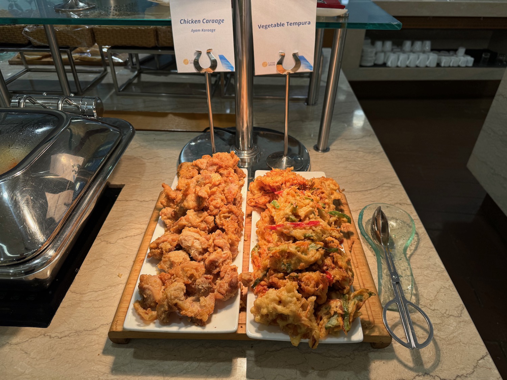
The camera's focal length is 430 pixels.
Question: For this image, determine the depth of the metal serving tong at [396, 287]. Answer in a sentence.
Answer: That's 654 millimetres.

Question: Tell me how far into the scene the spot at [463, 261] sits, measured from the camera. Tell me briefly.
Answer: About 1199 millimetres.

Question: What is the depth value of the spot at [265, 321]? Answer in a sentence.
Answer: It's roughly 570 millimetres from the lens.

Question: Checking: how far is the metal clip on sign stand at [285, 154] from my camera right now? Tell me briefly.
Answer: About 947 millimetres.

Question: Quick one: depth of the glass spoon rest dish? Answer in a sentence.
Answer: The glass spoon rest dish sits about 779 millimetres away.

Question: The glass spoon rest dish at [395, 246] and the metal clip on sign stand at [285, 154]: distance? Tell me briefly.
Answer: roughly 311 millimetres

Question: Report the depth value at the spot at [207, 221]. Answer in a sentence.
Answer: That's 689 millimetres.

Question: Find the depth of the spot at [26, 162]. Tell me briefly.
Answer: Roughly 653 millimetres from the viewpoint.

